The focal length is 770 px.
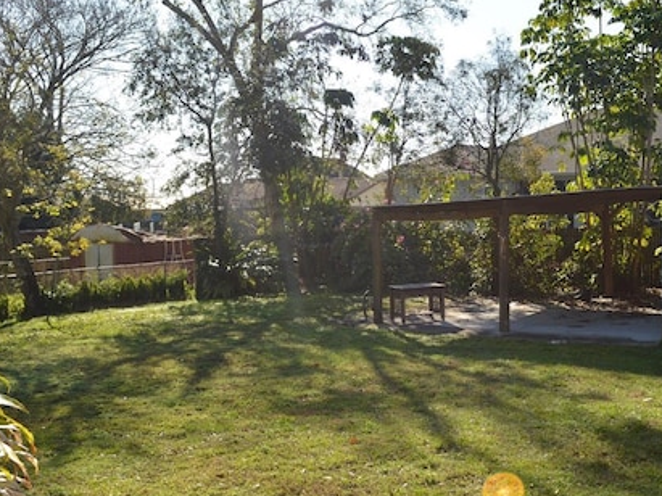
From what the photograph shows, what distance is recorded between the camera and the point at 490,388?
7.49 meters

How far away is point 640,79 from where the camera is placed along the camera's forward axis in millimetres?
14189

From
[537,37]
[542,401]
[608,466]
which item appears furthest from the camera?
[537,37]

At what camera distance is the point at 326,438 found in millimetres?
5986

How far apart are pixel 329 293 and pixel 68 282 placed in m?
5.70

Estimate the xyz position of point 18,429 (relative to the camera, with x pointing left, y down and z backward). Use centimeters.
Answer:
(110, 64, -282)

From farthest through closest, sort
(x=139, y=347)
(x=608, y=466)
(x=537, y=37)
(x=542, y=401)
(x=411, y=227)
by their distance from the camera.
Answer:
(x=411, y=227)
(x=537, y=37)
(x=139, y=347)
(x=542, y=401)
(x=608, y=466)

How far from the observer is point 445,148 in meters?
24.1

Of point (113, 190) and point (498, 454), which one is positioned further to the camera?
point (113, 190)

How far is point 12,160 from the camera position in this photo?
1512 centimetres

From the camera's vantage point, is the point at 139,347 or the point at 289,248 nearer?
the point at 139,347

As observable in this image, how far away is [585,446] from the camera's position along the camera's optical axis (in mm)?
5412

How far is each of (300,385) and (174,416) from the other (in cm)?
155

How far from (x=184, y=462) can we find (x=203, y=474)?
1.17ft

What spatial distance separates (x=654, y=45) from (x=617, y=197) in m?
4.97

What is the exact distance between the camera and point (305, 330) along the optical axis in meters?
12.4

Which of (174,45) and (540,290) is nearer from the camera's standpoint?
(540,290)

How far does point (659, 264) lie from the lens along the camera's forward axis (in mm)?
14767

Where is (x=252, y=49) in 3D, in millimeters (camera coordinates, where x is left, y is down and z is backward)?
(2087, -5301, -20635)

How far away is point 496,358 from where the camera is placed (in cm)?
919

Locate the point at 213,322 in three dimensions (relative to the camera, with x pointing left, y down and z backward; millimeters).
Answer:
(2067, 1324, -13875)

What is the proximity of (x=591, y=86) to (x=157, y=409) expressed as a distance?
10.6 m

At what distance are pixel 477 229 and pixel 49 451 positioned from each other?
42.2ft
